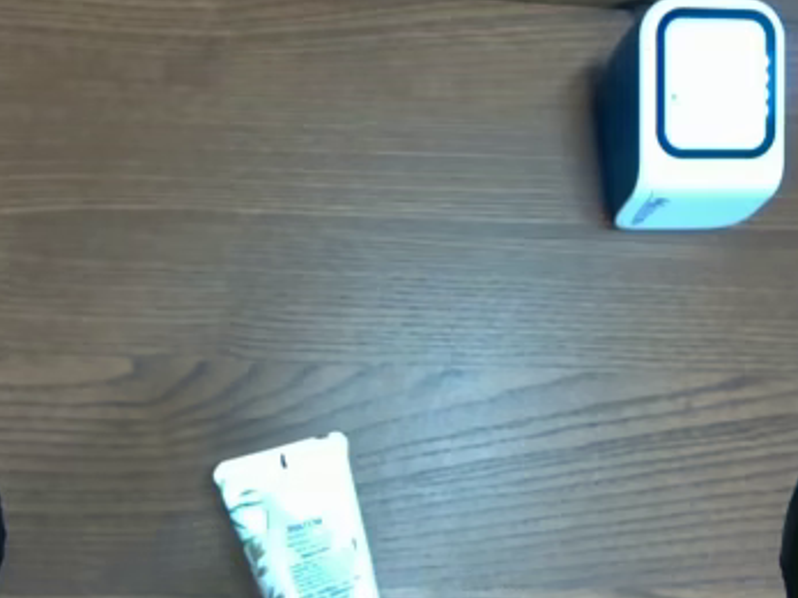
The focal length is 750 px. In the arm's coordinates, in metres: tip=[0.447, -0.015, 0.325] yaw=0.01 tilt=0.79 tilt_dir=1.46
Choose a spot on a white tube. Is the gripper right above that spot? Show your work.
White tube: at (288, 488)
Spot straight below the gripper: (304, 501)
Gap right in the image ≈ -0.008 m
Gap up in the image ≈ 0.006 m
Image right, in the arm's axes = (cos(yaw), sin(yaw)) = (cos(0.01), sin(0.01)) = (1.000, 0.010)
Image up, in the arm's axes = (-sin(yaw), cos(yaw)) = (-0.010, 1.000)
Move = gap right × image right + gap up × image up = -0.008 × (1.000, 0.010) + 0.006 × (-0.010, 1.000) = (-0.008, 0.006) m
Goal = tip + move = (0.447, -0.015) + (-0.008, 0.006) = (0.439, -0.009) m
Distance to move = √((-0.008)² + 0.006²) = 0.010 m
Lined up (within 0.02 m)? 0.010 < 0.02, so yes
